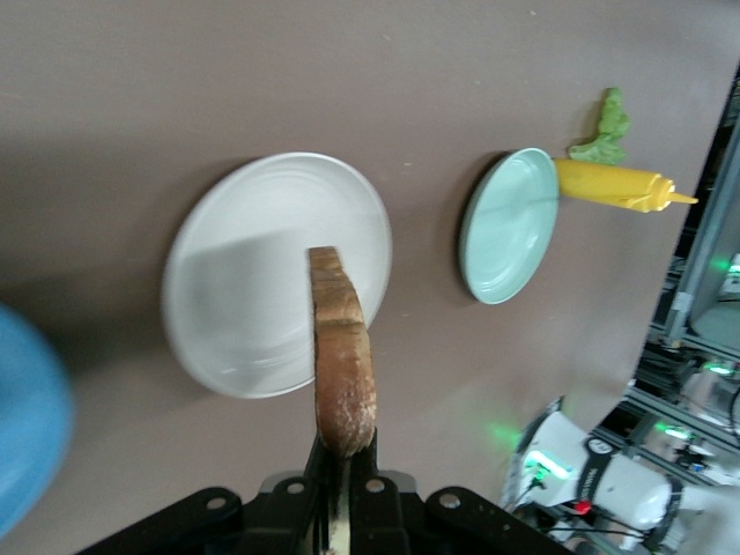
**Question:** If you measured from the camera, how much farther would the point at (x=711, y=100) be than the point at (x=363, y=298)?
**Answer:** 26.5 in

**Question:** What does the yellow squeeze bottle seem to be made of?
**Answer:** It seems to be made of plastic.

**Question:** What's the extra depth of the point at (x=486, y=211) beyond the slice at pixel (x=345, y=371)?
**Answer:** 15.7 in

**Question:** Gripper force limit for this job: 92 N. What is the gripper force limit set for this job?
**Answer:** The gripper force limit is 92 N.

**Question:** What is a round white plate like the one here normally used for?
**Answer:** It is normally used for serving or holding food.

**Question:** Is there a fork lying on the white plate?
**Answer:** No, there is no fork on the white plate.

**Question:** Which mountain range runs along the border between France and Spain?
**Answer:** The Pyrenees

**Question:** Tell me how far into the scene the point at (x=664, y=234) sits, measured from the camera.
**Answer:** 47.7 in

